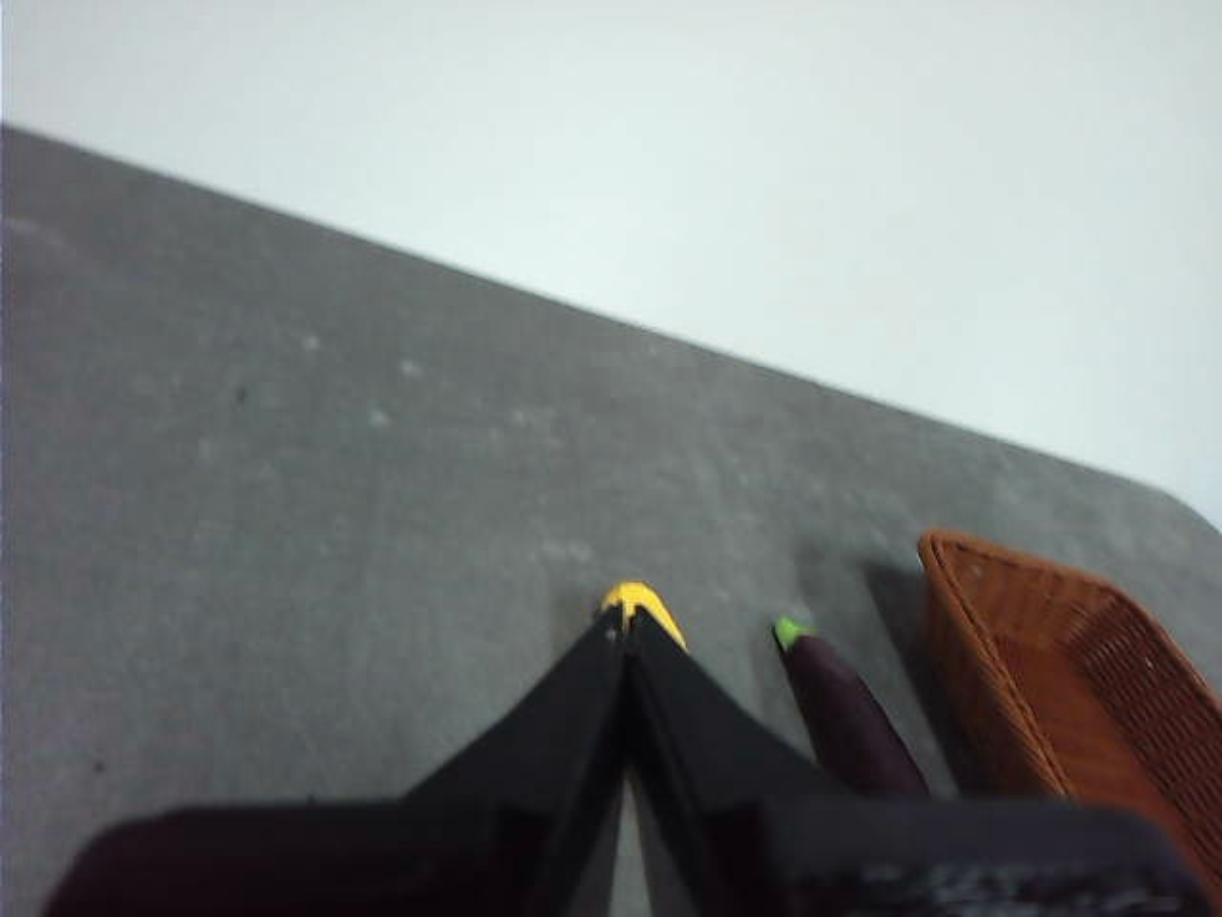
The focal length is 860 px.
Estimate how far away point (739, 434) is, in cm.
71.6
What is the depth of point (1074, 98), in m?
0.740
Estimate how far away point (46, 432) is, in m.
0.410
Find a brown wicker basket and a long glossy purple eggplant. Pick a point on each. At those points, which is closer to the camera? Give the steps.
Brown wicker basket: at (1079, 702), depth ≈ 58.7 cm
Long glossy purple eggplant: at (860, 746), depth ≈ 43.0 cm
Depths: 43.0 < 58.7
Closer to the camera: long glossy purple eggplant
